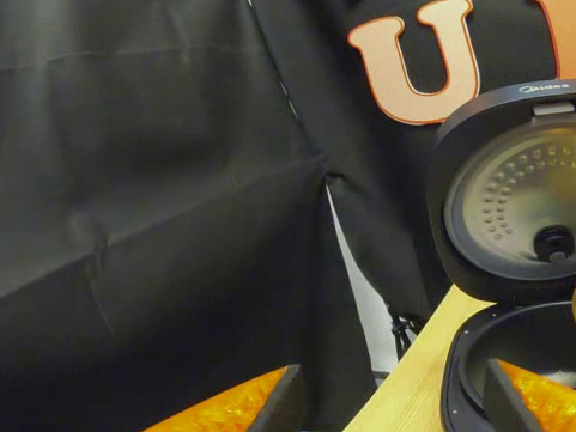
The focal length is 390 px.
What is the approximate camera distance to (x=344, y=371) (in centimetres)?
120.9

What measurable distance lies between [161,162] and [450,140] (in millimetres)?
583

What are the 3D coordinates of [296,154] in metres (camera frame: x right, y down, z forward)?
(0.019, -0.187, 1.032)

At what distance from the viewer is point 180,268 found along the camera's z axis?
2.291ft

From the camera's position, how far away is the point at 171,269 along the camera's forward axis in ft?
2.24

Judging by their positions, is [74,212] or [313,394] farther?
[313,394]

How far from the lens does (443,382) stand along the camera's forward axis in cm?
29.2

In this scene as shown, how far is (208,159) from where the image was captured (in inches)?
31.80

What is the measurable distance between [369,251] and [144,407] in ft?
2.65

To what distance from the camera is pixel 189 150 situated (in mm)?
769

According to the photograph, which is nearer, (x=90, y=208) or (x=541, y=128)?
(x=541, y=128)

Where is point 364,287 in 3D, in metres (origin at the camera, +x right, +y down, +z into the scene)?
(0.256, 0.282, 1.275)

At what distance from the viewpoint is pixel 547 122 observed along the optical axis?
22.4 centimetres

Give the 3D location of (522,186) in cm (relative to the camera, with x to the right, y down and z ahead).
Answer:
(20.3, -3.0, 28.8)

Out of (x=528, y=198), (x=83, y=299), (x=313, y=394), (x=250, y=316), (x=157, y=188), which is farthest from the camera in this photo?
(x=313, y=394)

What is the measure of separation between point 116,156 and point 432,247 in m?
0.85

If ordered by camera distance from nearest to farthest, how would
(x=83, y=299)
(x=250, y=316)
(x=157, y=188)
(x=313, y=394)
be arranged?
(x=83, y=299) → (x=157, y=188) → (x=250, y=316) → (x=313, y=394)

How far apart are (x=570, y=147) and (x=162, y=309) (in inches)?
26.30

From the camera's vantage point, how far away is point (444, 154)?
0.910ft

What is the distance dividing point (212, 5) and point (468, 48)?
0.67 meters

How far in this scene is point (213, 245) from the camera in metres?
0.77

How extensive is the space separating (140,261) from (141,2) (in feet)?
2.05

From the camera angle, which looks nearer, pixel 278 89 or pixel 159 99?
pixel 159 99
